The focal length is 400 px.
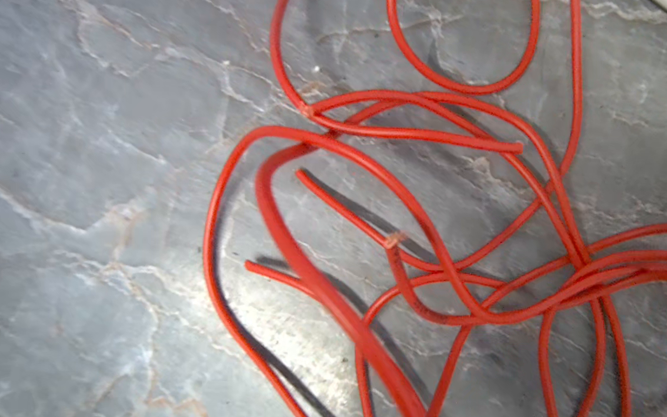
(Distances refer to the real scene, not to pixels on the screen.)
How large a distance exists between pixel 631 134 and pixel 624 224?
0.031m

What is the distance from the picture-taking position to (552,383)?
0.414 feet

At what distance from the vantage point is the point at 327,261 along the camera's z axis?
0.149m

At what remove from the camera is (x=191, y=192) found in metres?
0.163

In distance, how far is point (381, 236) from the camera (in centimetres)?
14.4

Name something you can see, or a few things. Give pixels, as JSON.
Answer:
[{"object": "red cables", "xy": [583, 265]}]

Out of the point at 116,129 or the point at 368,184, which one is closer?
the point at 368,184

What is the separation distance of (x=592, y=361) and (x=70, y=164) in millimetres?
205

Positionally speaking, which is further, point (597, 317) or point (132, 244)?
point (132, 244)

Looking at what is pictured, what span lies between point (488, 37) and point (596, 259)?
0.282 feet

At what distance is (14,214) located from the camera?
0.583ft

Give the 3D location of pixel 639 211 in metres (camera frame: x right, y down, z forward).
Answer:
(0.111, 0.001, 0.124)

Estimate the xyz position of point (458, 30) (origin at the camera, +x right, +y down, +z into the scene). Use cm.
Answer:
(4.7, -6.2, 14.4)

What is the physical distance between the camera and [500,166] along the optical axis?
137 mm

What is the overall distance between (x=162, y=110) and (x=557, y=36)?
15.0 cm

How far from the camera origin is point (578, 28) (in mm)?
132

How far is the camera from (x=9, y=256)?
177 mm
